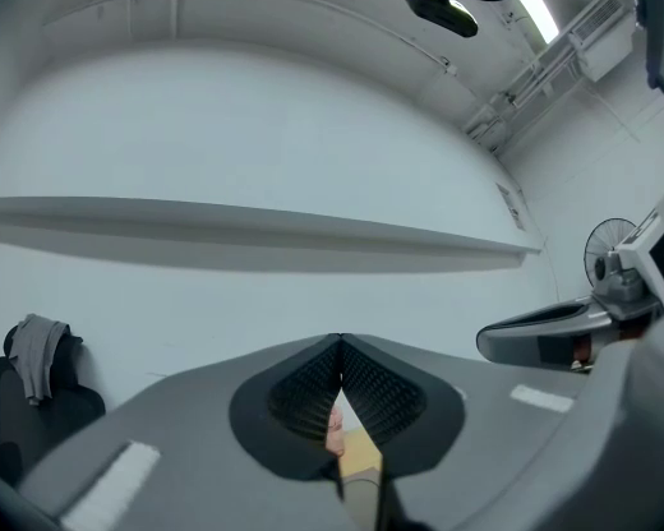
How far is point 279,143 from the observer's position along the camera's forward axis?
2.188 feet

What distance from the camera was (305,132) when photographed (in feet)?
2.426

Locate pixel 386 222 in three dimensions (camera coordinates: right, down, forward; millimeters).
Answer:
(212, -167, 721)

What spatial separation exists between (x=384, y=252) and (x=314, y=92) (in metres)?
1.036

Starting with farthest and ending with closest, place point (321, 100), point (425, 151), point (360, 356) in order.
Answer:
point (425, 151) → point (321, 100) → point (360, 356)

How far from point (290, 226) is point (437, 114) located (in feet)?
7.561

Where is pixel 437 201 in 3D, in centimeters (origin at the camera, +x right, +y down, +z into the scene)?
(57.7, -34.7, 92.5)

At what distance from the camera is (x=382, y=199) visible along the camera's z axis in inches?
29.89

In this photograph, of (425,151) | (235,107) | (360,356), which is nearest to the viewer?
(360,356)

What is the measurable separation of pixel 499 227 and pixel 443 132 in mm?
1087

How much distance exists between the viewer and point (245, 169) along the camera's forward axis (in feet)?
1.910

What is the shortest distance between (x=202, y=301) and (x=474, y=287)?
1418 millimetres

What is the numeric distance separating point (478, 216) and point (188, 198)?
5.118 feet

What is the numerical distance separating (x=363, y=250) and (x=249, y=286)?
48.5 centimetres

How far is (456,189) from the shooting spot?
1081 mm

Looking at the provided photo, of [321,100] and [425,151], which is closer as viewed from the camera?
[321,100]

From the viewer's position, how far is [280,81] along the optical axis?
32.45 inches

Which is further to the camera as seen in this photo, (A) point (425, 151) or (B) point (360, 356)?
(A) point (425, 151)

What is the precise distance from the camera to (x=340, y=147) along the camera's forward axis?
782 mm

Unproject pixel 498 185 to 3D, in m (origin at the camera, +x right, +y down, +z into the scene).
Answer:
(1.874, -0.863, 1.600)

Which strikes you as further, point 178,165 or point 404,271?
point 404,271

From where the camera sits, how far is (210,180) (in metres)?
0.526

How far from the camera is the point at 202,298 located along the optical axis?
1.884 feet
